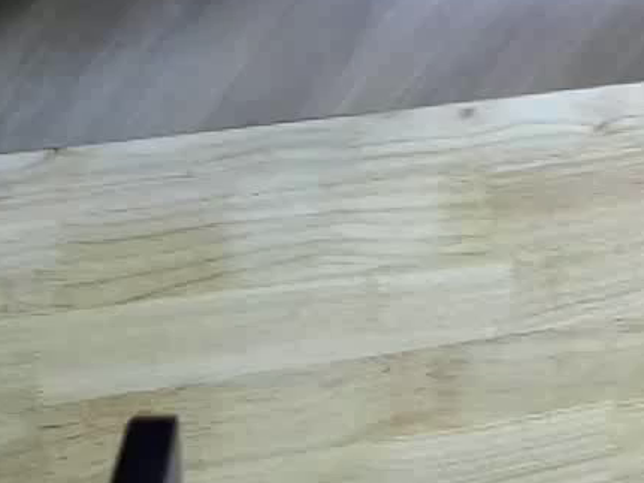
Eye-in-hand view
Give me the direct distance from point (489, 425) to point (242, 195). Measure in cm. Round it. 21 centimetres
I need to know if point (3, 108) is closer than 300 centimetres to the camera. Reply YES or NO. YES
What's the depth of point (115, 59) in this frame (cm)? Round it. 133 centimetres
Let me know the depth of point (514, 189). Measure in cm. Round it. 65 centimetres
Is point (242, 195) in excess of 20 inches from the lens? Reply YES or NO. YES
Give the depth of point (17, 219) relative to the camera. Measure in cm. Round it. 58 centimetres
